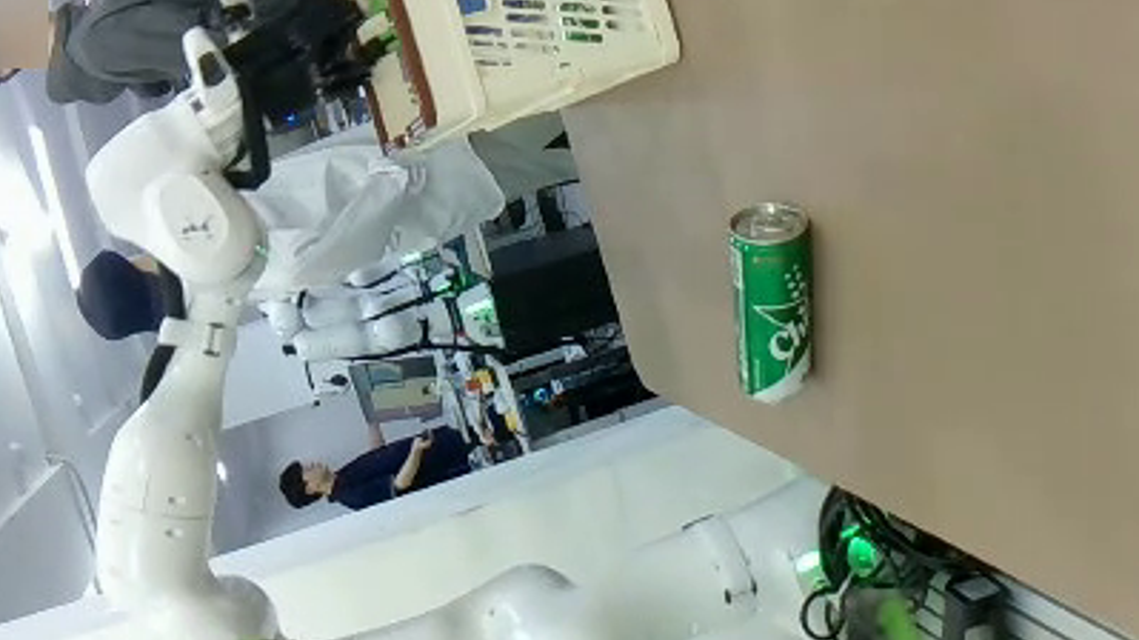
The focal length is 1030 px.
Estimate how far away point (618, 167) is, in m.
1.009
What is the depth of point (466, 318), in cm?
331.9
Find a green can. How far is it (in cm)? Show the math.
Location: (772, 298)
Opposite edges: (770, 204), (770, 401)
Size in the image = 401 - 204 = 197 px
Physical size: about 13.7 cm
Distance = focal length * physical size / size in the image = 1030 * 13.7 / 197 = 71.6 cm
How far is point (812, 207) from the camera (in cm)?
65.4
